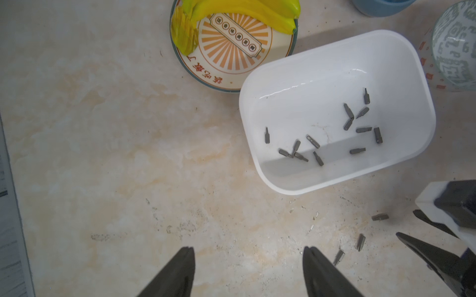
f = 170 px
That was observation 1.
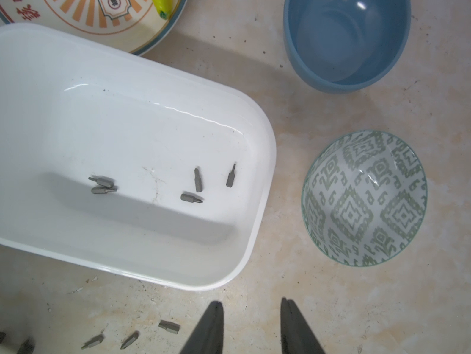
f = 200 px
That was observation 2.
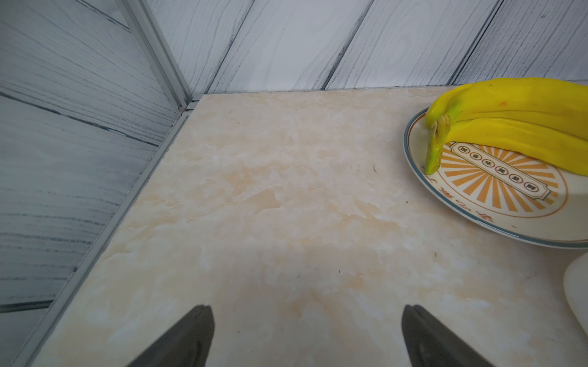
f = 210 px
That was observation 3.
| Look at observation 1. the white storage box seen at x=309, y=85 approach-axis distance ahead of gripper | 0.230 m |
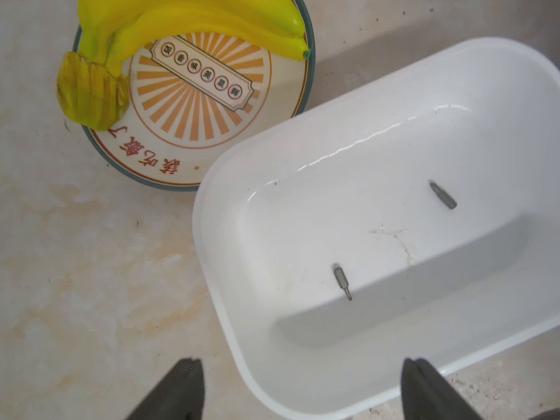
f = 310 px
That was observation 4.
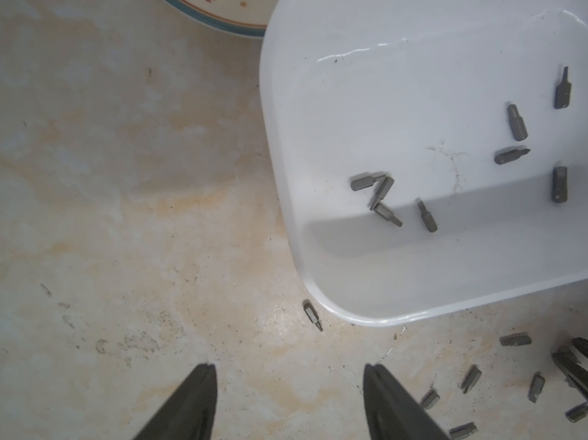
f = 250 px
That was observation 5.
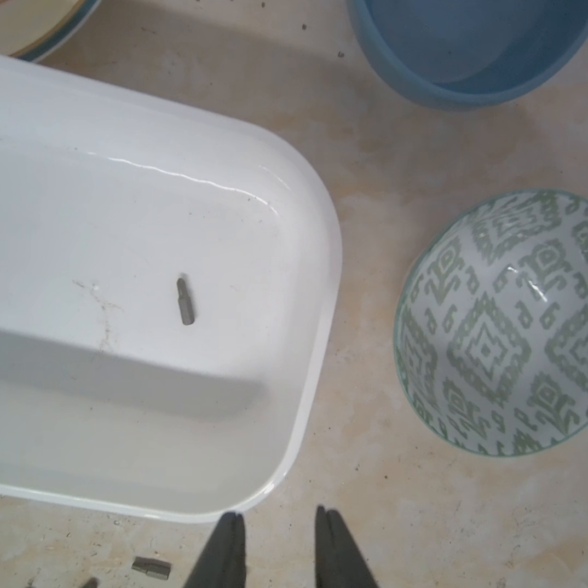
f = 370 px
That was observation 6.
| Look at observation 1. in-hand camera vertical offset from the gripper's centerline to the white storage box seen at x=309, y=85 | 0.058 m up |
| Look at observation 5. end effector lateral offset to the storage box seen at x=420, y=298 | 0.081 m right |
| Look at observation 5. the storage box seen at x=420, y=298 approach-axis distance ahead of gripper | 0.049 m |
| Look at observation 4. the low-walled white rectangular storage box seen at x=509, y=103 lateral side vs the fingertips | right |
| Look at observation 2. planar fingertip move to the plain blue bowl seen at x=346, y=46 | 0.097 m right, 0.119 m up |
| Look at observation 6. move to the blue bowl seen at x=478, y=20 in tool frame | 0.098 m right, 0.125 m up, 0.175 m forward |
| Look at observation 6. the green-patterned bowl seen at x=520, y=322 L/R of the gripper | right |
